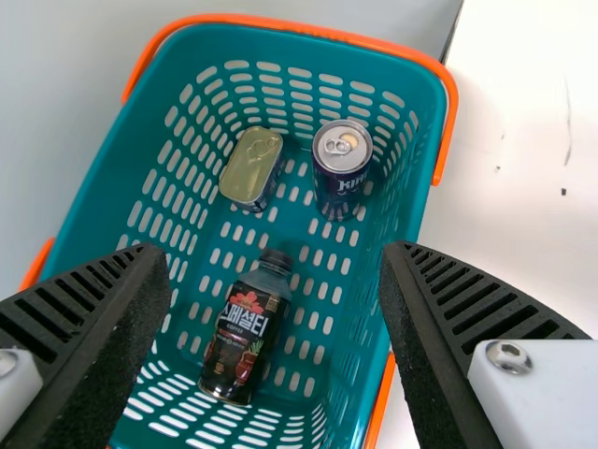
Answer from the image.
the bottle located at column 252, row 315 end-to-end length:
162 mm.
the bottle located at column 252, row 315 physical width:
65 mm.
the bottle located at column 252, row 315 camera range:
380 mm.
